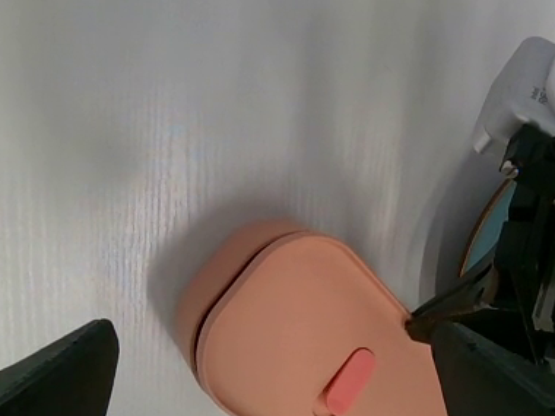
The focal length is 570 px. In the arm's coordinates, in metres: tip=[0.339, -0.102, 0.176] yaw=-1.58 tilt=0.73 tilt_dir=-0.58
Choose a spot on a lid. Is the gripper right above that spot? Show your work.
Lid: at (307, 356)
Where the gripper would land: (143, 217)
Gap right in the image ≈ 0.072 m
Gap up in the image ≈ -0.071 m
Image right, in the arm's axes = (cos(yaw), sin(yaw)) = (cos(-1.58), sin(-1.58)) = (-0.009, -1.000)
Image up, in the arm's axes = (-sin(yaw), cos(yaw)) = (1.000, -0.009)
Move = gap right · image right + gap up · image up = 0.072 · (-0.009, -1.000) + (-0.071) · (1.000, -0.009) = (-0.072, -0.071) m
New position = tip + move = (0.339, -0.102) + (-0.072, -0.071) = (0.267, -0.173) m
Length of the move = √((-0.072)² + (-0.071)²) = 0.101 m
Lined up (within 0.02 m)? 0.101 ≥ 0.02, so no
